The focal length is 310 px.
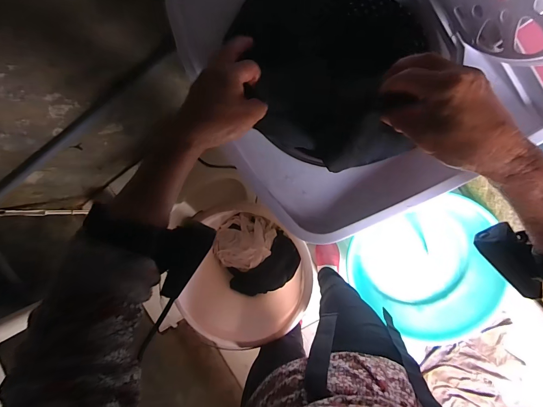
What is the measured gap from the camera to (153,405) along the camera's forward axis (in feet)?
3.375

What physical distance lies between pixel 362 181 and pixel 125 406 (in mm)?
336

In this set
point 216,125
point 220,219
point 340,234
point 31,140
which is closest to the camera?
point 216,125

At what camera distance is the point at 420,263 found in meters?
1.276

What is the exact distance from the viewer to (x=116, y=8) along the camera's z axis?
547 millimetres

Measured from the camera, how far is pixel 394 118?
0.920 ft

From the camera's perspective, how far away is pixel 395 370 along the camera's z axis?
44.8 centimetres

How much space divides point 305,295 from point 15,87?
727 mm

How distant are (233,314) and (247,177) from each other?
604 mm

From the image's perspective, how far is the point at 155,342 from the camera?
1171 mm

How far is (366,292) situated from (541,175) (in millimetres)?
977

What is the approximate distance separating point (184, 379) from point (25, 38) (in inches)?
44.93

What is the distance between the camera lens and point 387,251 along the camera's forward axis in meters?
1.338

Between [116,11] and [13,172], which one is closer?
[116,11]

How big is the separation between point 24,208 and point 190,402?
868 mm

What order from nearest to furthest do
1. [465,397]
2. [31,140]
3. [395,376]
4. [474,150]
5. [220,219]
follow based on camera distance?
[474,150], [395,376], [31,140], [220,219], [465,397]

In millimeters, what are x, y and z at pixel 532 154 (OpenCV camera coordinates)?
(186, -35, 221)

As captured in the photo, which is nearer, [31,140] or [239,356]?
[31,140]

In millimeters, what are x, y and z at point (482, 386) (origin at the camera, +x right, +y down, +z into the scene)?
(773, 668, 1134)

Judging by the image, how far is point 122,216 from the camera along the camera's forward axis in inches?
9.76

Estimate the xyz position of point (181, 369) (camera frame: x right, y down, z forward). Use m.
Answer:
(-0.343, 0.634, 1.180)

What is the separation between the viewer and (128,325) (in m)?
0.258

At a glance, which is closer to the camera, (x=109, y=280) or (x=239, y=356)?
(x=109, y=280)
